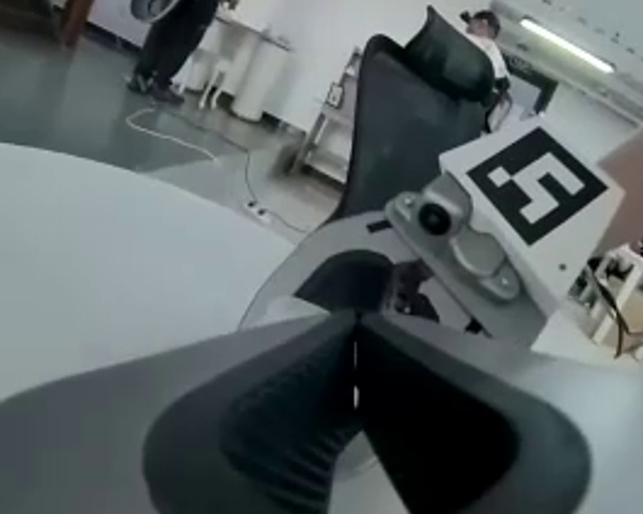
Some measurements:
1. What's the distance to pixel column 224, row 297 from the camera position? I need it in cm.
Its depth is about 32.6 centimetres.
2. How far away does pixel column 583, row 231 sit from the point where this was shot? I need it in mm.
The depth is 142 millimetres.
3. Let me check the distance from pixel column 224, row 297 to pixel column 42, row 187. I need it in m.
They're about 0.190 metres apart.
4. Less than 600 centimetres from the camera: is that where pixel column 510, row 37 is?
Yes.
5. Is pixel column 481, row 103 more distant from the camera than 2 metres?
No.
